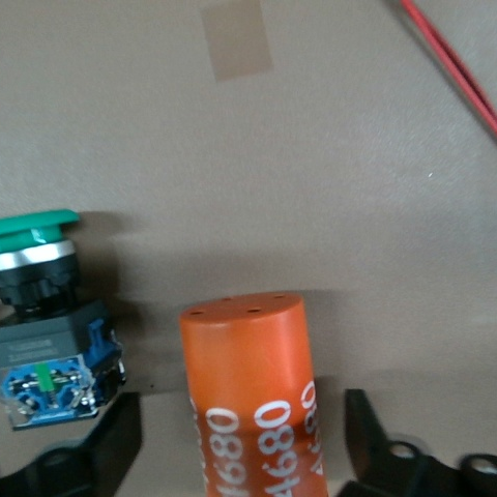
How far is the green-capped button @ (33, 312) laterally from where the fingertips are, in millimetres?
77 left
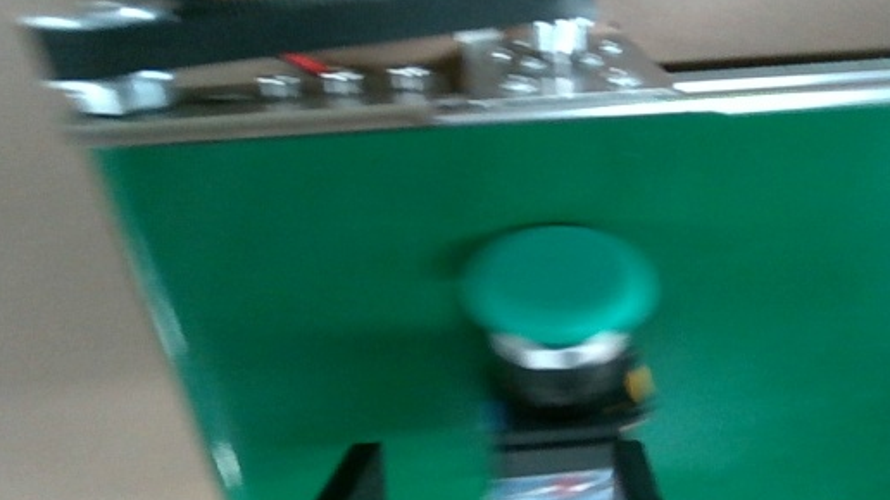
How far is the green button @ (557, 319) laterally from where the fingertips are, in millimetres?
14 right
